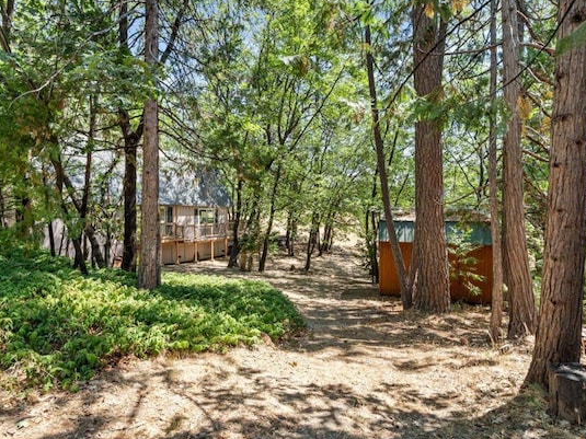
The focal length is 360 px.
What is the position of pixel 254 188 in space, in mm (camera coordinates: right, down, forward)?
(-815, -643, 7514)

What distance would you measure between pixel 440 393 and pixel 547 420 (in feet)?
3.05

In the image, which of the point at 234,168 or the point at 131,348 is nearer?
the point at 131,348

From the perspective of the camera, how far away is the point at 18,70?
15.7 feet

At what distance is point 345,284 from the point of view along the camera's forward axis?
1398 centimetres

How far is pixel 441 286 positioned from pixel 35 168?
25.2ft

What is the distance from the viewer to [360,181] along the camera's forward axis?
629 inches

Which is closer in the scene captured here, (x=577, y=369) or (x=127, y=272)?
(x=577, y=369)

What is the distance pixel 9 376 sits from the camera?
9.71 feet

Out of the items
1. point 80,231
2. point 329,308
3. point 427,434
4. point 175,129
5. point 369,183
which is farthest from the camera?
point 369,183

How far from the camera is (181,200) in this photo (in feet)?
57.8

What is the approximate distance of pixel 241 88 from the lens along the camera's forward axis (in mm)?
7286

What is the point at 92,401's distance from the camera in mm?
2876

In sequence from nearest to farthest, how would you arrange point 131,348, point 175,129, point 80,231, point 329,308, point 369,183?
point 131,348 → point 80,231 → point 175,129 → point 329,308 → point 369,183

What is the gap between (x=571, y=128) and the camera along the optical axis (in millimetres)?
3149

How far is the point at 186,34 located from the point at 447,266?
7.16m

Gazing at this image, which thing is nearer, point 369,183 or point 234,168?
point 234,168

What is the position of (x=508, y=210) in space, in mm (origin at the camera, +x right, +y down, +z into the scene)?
(3076, -125, 5280)

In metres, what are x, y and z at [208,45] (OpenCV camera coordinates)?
(-1.75, -3.59, 7.34)

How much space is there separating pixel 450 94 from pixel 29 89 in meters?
6.06

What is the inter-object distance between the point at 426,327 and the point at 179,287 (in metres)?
4.63

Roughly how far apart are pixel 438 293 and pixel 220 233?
1565 cm

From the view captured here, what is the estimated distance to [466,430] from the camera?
9.84ft
